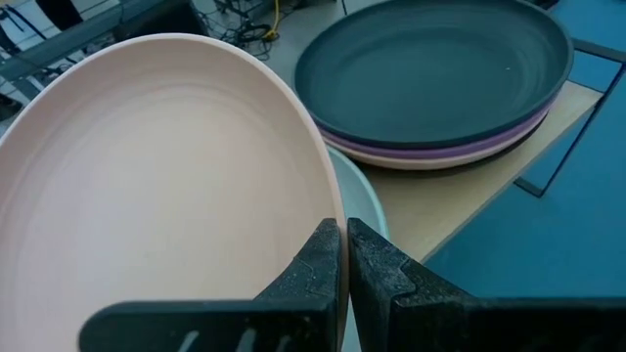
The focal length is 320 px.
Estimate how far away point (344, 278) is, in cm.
8.9
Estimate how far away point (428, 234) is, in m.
0.208
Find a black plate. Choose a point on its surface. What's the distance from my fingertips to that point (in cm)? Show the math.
Where the fingertips would meet: pixel (344, 234), depth ≈ 11.0 cm
Black plate: pixel (426, 73), depth ≈ 26.5 cm
Ahead = object depth - fingertip depth = 26.5 - 11.0 = 15.5 cm
Right of the fingertips ≈ 8.3 cm
Down from the fingertips ≈ -10.8 cm
Distance = √(ahead² + right² + down²) = √(15.5² + 8.3² + (-10.8)²) = 20.6 cm
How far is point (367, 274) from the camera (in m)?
0.073
